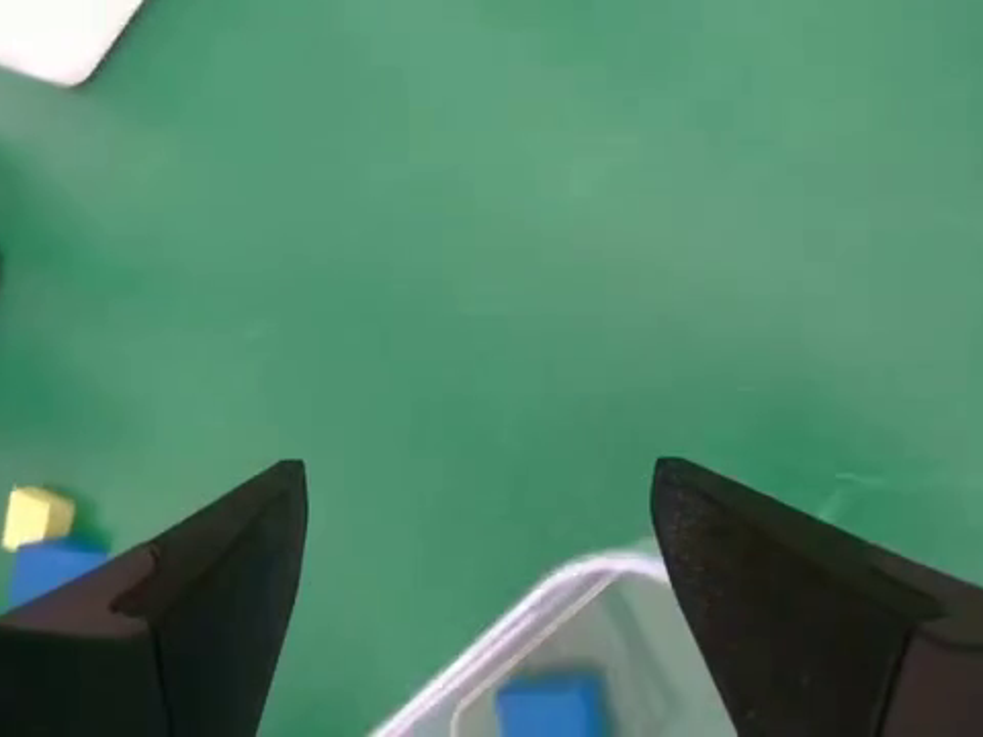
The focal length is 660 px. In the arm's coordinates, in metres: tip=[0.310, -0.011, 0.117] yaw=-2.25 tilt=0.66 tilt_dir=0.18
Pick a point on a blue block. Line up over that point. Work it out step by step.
Blue block: pixel (553, 705)
Going straight down, the gripper lands at: (636, 447)
Gap right in the image ≈ -0.022 m
Gap up in the image ≈ -0.081 m
Image right, in the arm's axes = (cos(yaw), sin(yaw)) = (cos(-2.25), sin(-2.25)) = (-0.628, -0.778)
Image up, in the arm's axes = (-sin(yaw), cos(yaw)) = (0.778, -0.628)
Move = gap right × image right + gap up × image up = -0.022 × (-0.628, -0.778) + (-0.081) × (0.778, -0.628) = (-0.049, 0.068) m
New position = tip + move = (0.310, -0.011) + (-0.049, 0.068) = (0.261, 0.057) m
Length of the move = √((-0.049)² + 0.068²) = 0.084 m
Lined up before the move (within 0.02 m)? 0.084 ≥ 0.02, so no
